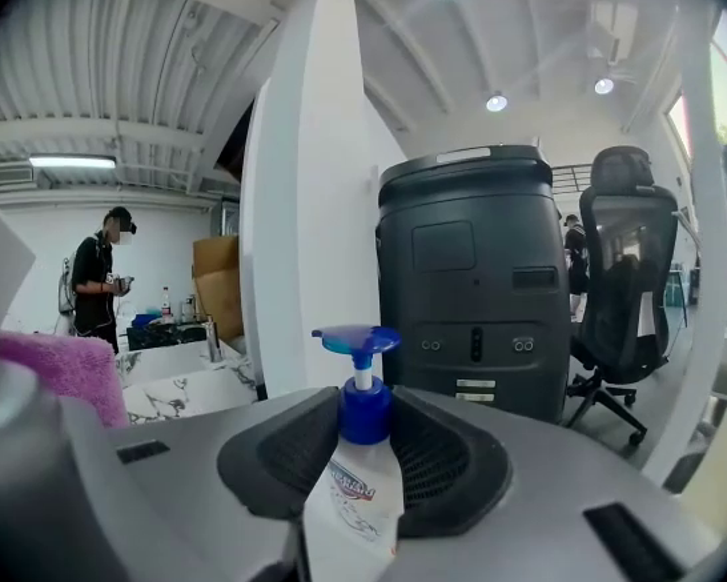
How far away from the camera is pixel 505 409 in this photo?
418 millimetres

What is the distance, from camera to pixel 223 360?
0.624 meters

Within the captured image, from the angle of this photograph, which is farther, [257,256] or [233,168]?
[233,168]

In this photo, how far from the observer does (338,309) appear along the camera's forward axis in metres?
0.409

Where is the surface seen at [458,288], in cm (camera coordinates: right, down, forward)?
(23.3, -0.6, 46.7)

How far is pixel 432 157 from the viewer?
42.0 centimetres

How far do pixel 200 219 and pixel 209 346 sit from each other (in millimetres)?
3498

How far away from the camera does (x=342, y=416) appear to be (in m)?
0.101

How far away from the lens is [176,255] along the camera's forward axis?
2610 mm

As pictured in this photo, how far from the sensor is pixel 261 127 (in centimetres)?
43.4

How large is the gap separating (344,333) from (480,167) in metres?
0.513

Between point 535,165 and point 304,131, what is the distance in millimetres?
541

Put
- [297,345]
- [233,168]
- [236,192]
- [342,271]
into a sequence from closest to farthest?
1. [297,345]
2. [342,271]
3. [233,168]
4. [236,192]

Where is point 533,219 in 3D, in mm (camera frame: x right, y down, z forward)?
(411, -173, 386)

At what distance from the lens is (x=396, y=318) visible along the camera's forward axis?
551 millimetres

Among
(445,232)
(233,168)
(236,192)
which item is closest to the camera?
(445,232)

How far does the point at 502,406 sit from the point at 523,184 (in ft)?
1.866

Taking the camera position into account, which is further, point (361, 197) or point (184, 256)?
point (184, 256)

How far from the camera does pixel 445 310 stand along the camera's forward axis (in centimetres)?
48.4

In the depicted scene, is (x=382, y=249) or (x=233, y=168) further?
(x=233, y=168)

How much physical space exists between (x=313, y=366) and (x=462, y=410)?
32.2 cm

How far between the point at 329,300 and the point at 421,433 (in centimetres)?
32.7

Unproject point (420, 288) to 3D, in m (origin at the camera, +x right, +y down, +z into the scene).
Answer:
(0.147, -0.007, 0.514)
